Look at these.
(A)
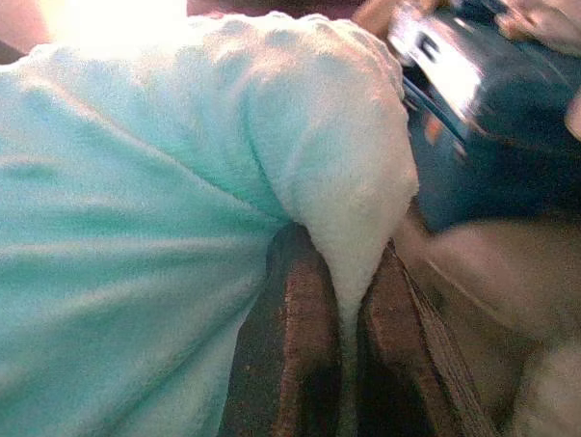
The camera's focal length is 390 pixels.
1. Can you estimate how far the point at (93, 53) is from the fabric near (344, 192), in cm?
around 9.9 centimeters
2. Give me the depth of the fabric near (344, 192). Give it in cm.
around 7.0 centimeters
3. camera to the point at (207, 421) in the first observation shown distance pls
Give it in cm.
around 7.4 centimeters
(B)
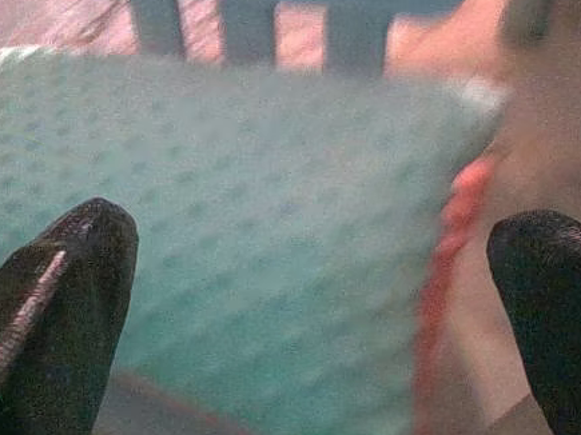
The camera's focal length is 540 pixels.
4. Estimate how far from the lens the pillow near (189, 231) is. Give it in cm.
around 27.5 centimeters
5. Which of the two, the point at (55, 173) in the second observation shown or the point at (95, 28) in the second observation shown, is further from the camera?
the point at (95, 28) in the second observation shown
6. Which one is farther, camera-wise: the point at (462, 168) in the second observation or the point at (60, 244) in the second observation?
the point at (462, 168) in the second observation
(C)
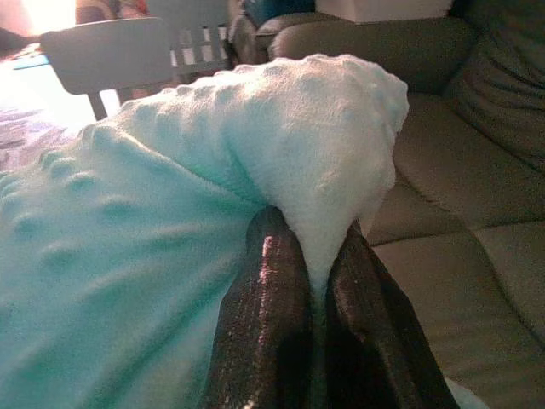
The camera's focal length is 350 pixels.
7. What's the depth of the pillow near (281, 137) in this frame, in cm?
around 8.6 centimeters
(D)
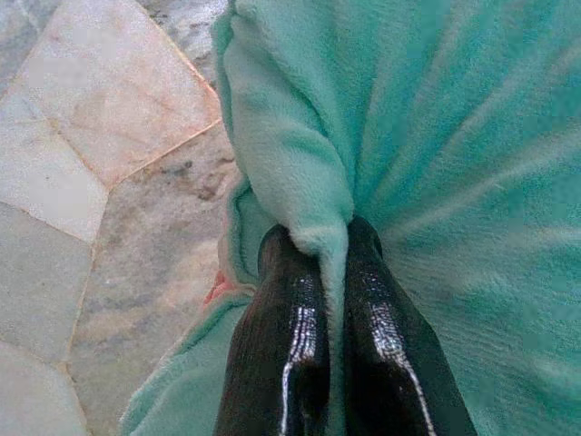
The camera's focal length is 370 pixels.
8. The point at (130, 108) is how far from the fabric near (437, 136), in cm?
around 54.5 centimeters
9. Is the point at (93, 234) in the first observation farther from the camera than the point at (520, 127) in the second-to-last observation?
nope
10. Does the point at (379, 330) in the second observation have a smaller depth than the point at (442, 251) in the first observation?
yep
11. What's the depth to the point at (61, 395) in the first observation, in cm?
around 7.2 centimeters
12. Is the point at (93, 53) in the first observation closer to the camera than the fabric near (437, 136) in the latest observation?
nope
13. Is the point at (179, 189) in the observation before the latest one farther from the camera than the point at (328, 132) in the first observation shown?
yep
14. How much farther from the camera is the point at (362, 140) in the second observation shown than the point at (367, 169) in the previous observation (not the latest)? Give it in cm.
21.4 centimeters
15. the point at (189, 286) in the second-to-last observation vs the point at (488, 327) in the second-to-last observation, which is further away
the point at (488, 327) in the second-to-last observation
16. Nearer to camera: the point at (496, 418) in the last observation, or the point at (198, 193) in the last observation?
the point at (496, 418) in the last observation
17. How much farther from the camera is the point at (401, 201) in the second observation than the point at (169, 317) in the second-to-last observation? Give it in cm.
19.7 centimeters
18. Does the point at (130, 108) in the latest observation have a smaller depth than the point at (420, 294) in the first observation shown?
nope
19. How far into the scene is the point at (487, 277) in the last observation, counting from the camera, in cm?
around 7.9 centimeters
